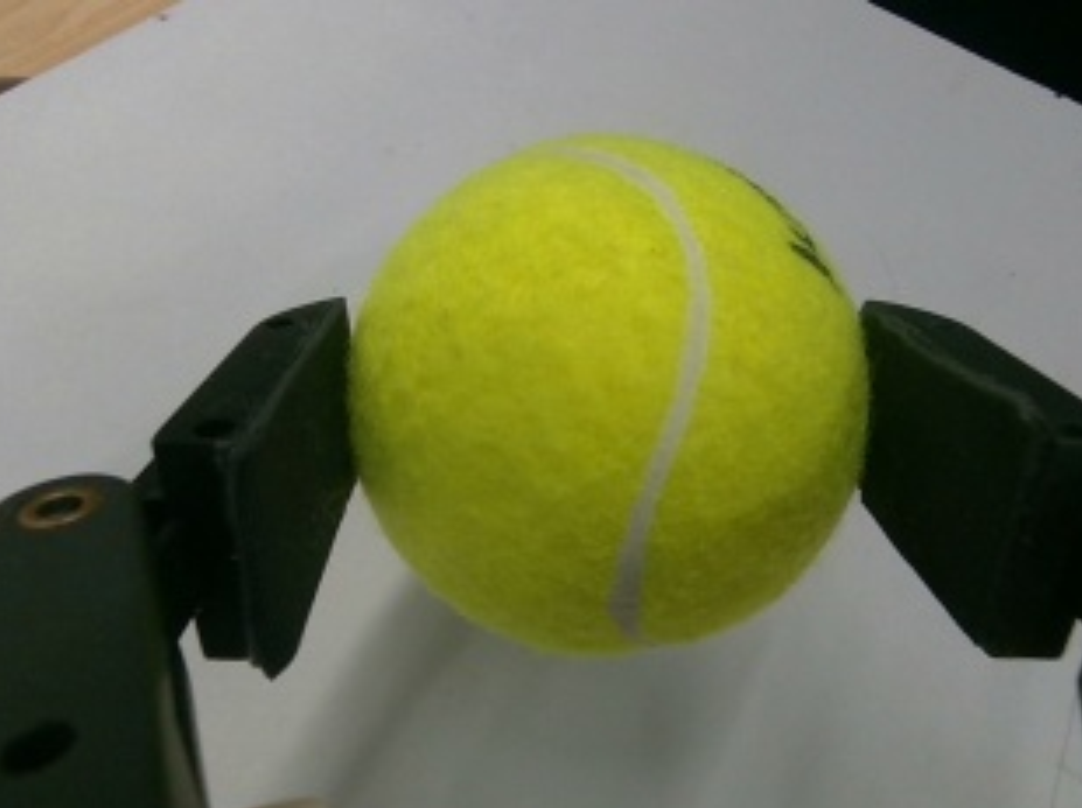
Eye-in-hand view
**Question:** Any idea how wide the yellow tennis ball at (x=607, y=386) is? I need it in cm.
**Answer:** 5.6 cm

**Question:** Let me know the depth of the yellow tennis ball at (x=607, y=386). I need it in cm.
**Answer:** 6.6 cm

